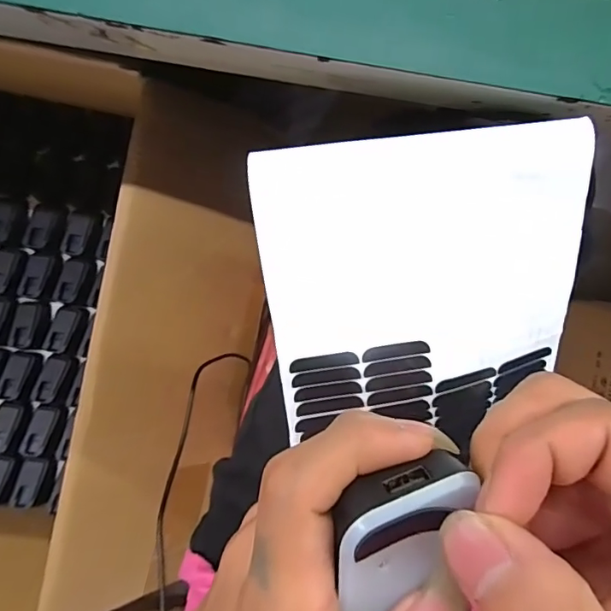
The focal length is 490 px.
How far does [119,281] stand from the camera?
52.8 centimetres

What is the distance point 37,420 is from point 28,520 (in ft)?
0.414

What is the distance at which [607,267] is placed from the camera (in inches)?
41.40

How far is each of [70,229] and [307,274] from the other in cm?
56.0

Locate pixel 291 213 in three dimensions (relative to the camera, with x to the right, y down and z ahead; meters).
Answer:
(-0.005, -0.048, 0.243)

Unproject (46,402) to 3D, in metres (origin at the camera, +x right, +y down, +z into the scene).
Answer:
(-0.344, 0.121, 0.749)

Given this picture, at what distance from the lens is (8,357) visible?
750 mm

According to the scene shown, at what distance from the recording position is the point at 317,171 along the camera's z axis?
239 millimetres

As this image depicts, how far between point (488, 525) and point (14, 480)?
789mm

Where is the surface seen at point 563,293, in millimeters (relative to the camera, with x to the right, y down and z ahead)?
(146, -8, 258)

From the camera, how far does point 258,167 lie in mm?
234

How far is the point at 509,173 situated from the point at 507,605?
184 millimetres

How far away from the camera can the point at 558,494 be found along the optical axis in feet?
0.526

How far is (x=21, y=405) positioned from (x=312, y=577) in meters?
0.728

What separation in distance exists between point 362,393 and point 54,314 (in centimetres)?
59.7

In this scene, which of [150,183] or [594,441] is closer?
[594,441]

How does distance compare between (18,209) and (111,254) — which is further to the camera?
(18,209)

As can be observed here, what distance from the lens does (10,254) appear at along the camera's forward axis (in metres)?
0.728

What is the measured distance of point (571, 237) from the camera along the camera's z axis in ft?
0.779

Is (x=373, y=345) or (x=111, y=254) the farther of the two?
(x=111, y=254)

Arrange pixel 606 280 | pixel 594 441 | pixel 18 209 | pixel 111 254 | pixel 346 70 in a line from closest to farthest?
pixel 594 441
pixel 346 70
pixel 111 254
pixel 18 209
pixel 606 280

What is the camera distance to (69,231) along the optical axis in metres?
0.707

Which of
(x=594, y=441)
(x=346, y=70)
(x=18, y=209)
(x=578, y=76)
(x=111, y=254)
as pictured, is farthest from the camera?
(x=18, y=209)
